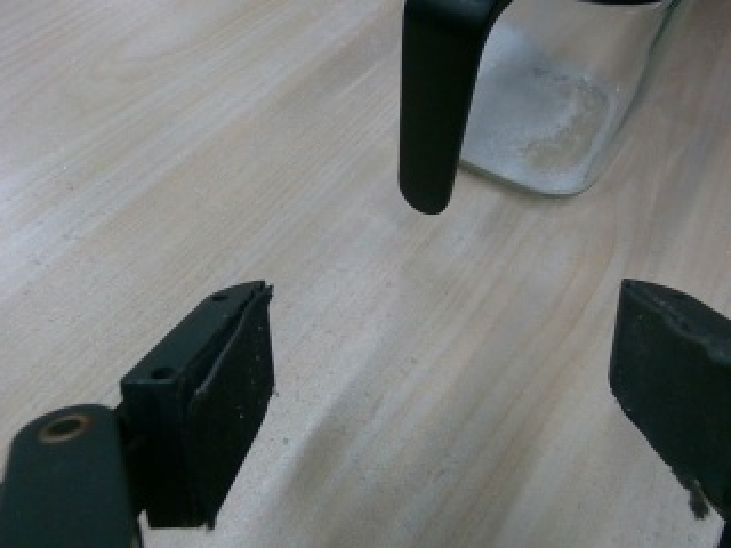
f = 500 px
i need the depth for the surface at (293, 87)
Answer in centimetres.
19.9 cm
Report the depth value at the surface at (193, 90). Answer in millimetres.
202 mm
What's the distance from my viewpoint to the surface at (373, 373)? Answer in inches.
5.2 in
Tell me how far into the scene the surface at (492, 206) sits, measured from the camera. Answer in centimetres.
16.0 cm
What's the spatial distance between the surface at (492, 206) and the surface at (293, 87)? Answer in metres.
0.095 m
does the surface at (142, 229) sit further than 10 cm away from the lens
yes
